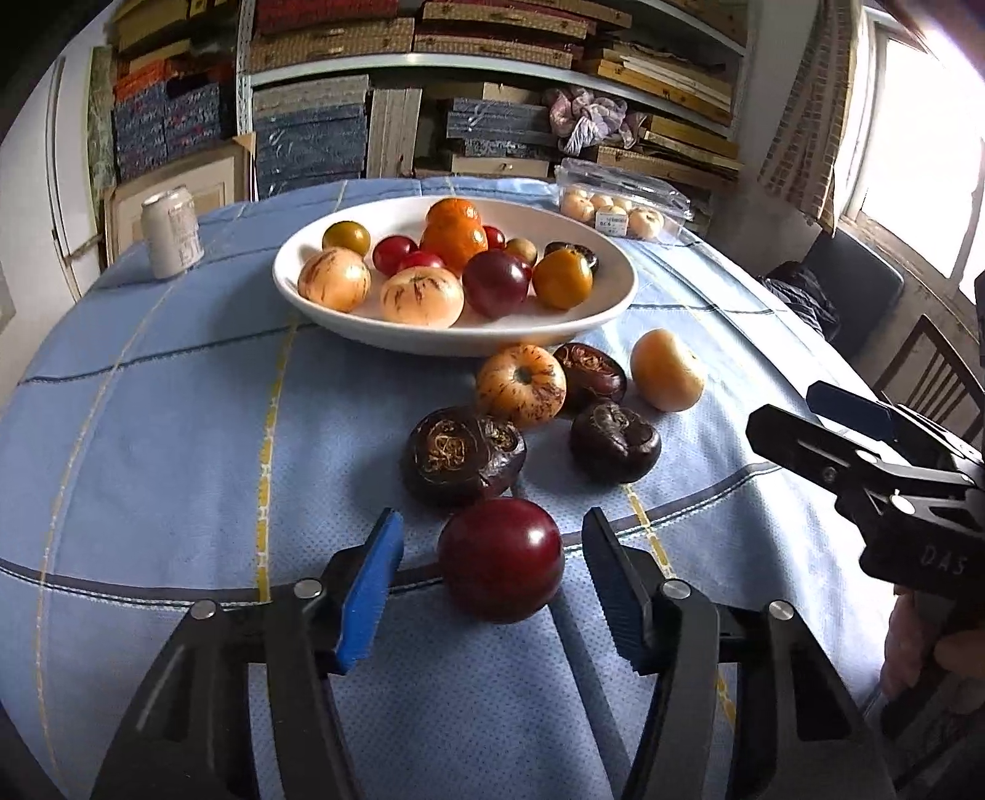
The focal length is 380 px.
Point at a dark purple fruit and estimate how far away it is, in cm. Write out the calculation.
Location: (614, 445)
Edge pixels: (582, 412), (644, 475)
Apparent size = sqrt((644 - 582)**2 + (475 - 412)**2) = 88 px
Physical size ~ 3.8 cm
Depth = focal length * physical size / apparent size = 380 * 3.8 / 88 = 16.4 cm
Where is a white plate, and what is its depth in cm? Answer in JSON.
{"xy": [473, 334], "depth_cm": 16.2}
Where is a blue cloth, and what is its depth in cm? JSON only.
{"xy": [183, 409], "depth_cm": 15.7}
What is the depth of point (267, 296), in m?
0.237
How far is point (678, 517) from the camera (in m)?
0.154
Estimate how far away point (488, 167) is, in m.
1.094
